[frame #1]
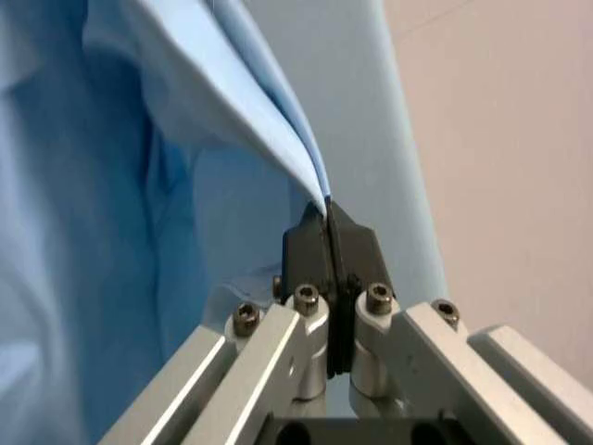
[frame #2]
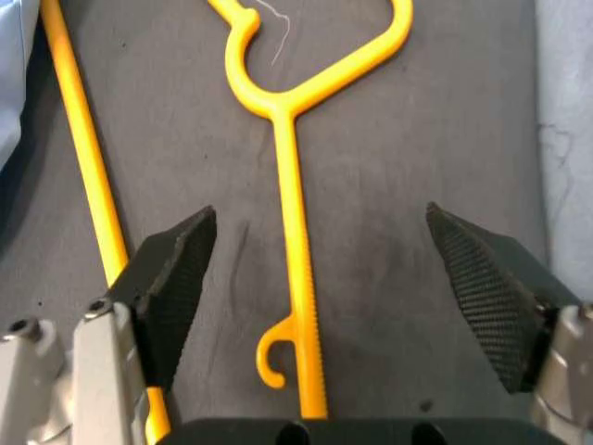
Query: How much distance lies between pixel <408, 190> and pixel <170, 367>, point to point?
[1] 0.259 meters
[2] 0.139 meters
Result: [2] 0.139 meters
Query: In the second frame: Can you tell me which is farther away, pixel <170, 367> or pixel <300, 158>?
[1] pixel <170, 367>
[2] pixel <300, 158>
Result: [2] pixel <300, 158>
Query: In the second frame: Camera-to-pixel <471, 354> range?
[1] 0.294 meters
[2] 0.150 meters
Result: [2] 0.150 meters
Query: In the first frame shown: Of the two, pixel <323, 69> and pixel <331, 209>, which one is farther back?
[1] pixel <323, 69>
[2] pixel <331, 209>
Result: [1] pixel <323, 69>
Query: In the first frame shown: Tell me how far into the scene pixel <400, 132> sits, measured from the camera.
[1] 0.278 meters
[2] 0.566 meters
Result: [2] 0.566 meters
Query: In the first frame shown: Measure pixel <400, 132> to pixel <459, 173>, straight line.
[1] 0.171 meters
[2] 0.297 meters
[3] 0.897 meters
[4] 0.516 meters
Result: [1] 0.171 meters
